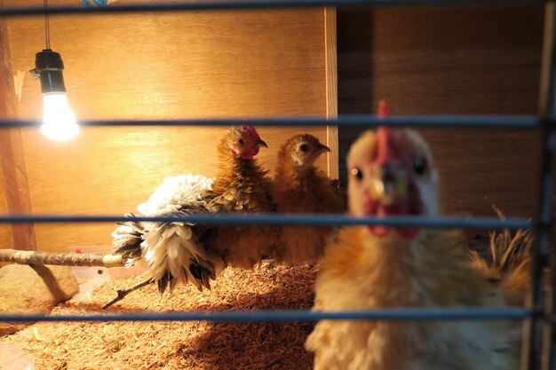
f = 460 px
Edge to edge, how wide is the glowing bulb located at (58, 118)?
Answer:
Roughly 5.1cm
What's the real length of the brown chick located at (202, 241), longest dimension?
Answer:
Roughly 28.4cm
Checking: how far is the brown chick located at (202, 241) from my camera right now?
Answer:
Roughly 71.5cm
